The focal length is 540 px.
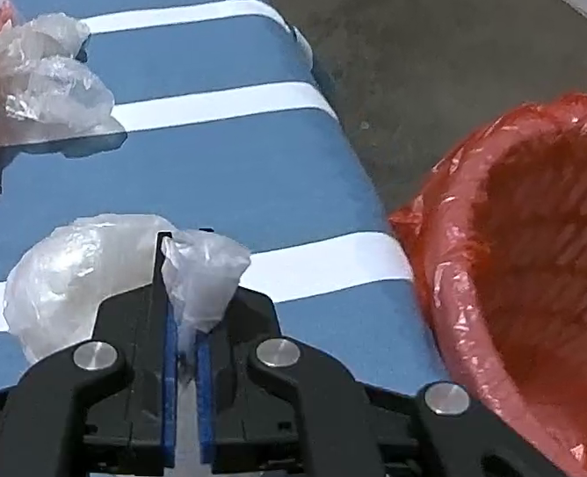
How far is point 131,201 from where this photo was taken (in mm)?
254

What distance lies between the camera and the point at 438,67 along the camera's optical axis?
128.8cm

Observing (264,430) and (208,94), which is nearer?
(264,430)

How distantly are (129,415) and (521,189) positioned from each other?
0.305 meters

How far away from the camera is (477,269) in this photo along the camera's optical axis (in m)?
0.237

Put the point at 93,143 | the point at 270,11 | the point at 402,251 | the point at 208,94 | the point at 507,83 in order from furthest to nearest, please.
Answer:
1. the point at 507,83
2. the point at 270,11
3. the point at 208,94
4. the point at 93,143
5. the point at 402,251

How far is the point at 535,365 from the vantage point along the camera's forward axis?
441 mm

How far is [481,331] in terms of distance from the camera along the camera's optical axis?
0.207 metres

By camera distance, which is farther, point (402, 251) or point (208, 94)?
point (208, 94)

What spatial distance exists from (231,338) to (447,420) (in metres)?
0.040

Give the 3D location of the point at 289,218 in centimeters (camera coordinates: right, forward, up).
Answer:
(-0.2, 25.3, 0.9)

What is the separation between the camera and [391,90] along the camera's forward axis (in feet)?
3.976

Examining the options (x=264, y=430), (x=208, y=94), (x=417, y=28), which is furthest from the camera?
(x=417, y=28)

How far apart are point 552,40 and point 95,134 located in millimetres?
1540

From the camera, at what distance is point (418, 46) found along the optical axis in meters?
1.357

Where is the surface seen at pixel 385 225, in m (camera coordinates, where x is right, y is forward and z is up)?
(0.044, 0.260, 0.005)

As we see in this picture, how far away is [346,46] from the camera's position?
133.1cm

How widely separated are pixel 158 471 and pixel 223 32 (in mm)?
354

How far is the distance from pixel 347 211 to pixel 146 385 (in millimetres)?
189

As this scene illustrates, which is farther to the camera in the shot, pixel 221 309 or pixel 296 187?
pixel 296 187

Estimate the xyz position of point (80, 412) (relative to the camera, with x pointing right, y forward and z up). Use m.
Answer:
(-0.029, 0.071, -0.026)

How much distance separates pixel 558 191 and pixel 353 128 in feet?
2.632

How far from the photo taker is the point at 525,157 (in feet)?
1.002
